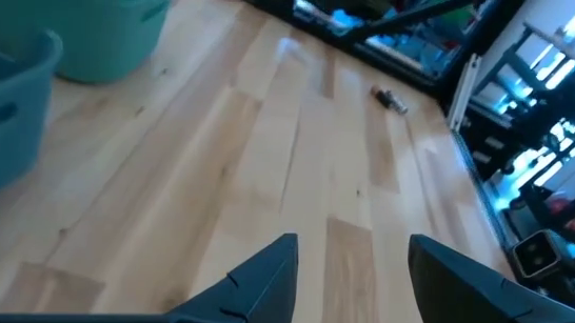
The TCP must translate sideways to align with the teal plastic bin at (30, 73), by 149 millimeters left.
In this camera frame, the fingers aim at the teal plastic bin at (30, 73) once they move up.
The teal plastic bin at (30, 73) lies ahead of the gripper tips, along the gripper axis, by 71 millimeters.
